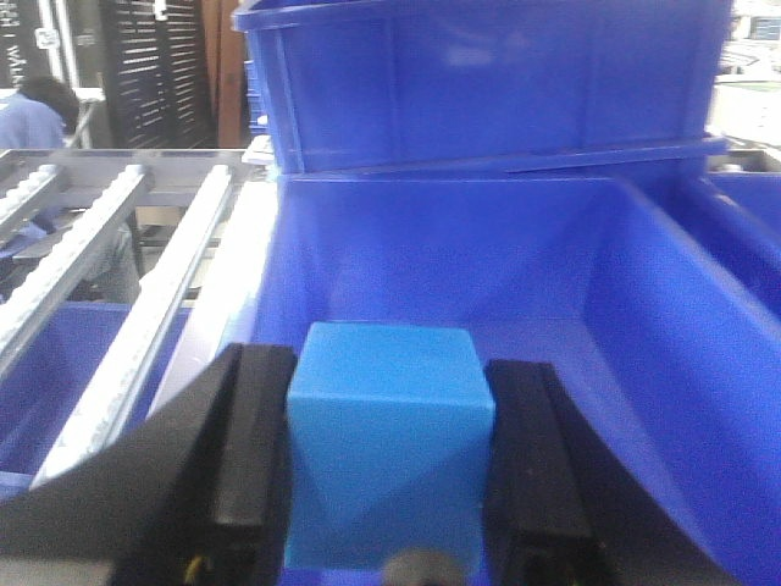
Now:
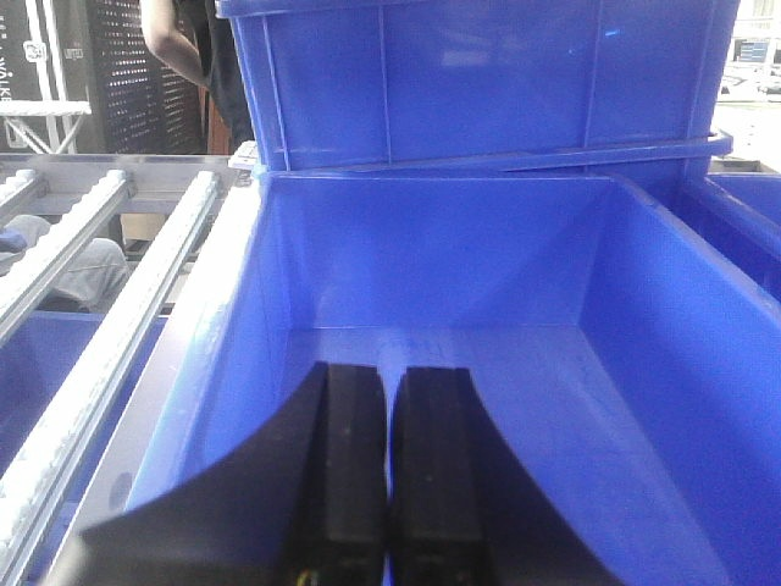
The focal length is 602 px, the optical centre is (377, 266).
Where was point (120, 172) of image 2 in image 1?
[138, 167]
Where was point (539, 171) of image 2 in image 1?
[543, 171]
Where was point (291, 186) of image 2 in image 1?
[306, 188]
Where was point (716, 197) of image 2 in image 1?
[710, 197]
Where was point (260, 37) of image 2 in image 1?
[275, 48]
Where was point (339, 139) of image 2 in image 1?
[351, 143]
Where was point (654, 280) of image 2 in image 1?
[651, 278]
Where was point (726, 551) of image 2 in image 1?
[712, 533]
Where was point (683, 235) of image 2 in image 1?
[678, 237]
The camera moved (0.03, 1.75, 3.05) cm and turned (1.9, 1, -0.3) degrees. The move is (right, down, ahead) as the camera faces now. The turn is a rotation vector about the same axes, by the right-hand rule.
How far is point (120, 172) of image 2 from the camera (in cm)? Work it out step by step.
Match in image 1: (138, 167)
Lens distortion: small
Corrected for the turn = (138, 167) rotated by (-1.9, -1, 0.3) degrees = (127, 185)
Parallax in y = 185 - 172 = 13 px
Pixels from centre = 185 - 266 = -81 px
Depth = (focal length × move down - pixels from centre × move ahead) / parallax = (602 × 1.75 - (-81) × 3.05) / 13 = (1053.5 - (-247.05)) / 13 = 1300.55 / 13 = 100.0 cm
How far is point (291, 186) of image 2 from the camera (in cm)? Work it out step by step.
Match in image 1: (306, 188)
Lens distortion: small
Corrected for the turn = (306, 188) rotated by (-1.9, -1, 0.3) degrees = (296, 208)
Parallax in y = 208 - 186 = 22 px
Pixels from centre = 208 - 266 = -58 px
Depth = (focal length × move down - pixels from centre × move ahead) / parallax = (602 × 1.75 - (-58) × 3.05) / 22 = (1053.5 - (-176.9)) / 22 = 1230.4 / 22 = 55.9 cm
